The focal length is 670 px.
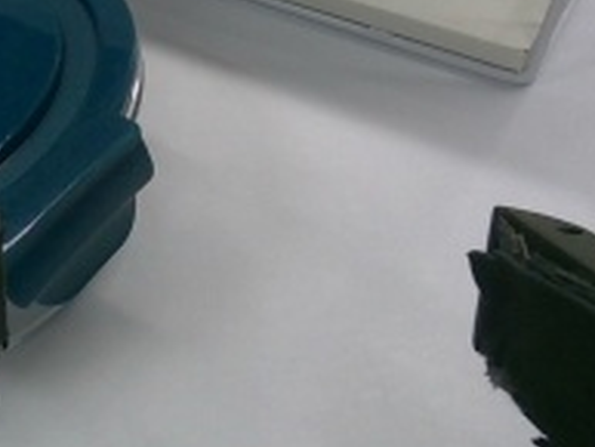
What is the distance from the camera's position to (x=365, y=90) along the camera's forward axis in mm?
264

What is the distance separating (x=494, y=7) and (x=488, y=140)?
59 mm

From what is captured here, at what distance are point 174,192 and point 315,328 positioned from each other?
0.07 m

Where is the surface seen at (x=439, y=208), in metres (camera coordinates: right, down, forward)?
(0.045, -0.005, 0.231)

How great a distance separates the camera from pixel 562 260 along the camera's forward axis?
0.09m

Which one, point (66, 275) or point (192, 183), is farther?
point (192, 183)

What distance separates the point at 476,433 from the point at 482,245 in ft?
0.20

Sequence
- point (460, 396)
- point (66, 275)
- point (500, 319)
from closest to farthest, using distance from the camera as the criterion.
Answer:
1. point (500, 319)
2. point (66, 275)
3. point (460, 396)

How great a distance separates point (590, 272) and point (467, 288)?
0.429 feet

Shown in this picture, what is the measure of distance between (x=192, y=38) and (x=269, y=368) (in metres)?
0.15

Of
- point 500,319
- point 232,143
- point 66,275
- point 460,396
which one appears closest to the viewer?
point 500,319

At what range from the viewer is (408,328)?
20.4cm

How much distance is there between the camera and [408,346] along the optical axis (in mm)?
201

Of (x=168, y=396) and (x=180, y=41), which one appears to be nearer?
(x=168, y=396)

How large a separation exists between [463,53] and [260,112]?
0.08m

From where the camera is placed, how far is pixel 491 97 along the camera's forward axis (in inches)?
10.35

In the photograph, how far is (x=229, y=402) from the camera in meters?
0.19

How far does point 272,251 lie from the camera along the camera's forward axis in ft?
0.71

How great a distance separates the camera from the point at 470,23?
0.27m

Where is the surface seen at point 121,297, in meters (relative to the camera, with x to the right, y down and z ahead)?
(-0.055, 0.023, 0.205)

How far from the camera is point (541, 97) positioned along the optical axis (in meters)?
0.26

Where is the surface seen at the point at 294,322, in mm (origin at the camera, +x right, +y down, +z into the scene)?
(-2, 29, 203)

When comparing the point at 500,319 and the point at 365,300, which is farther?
the point at 365,300
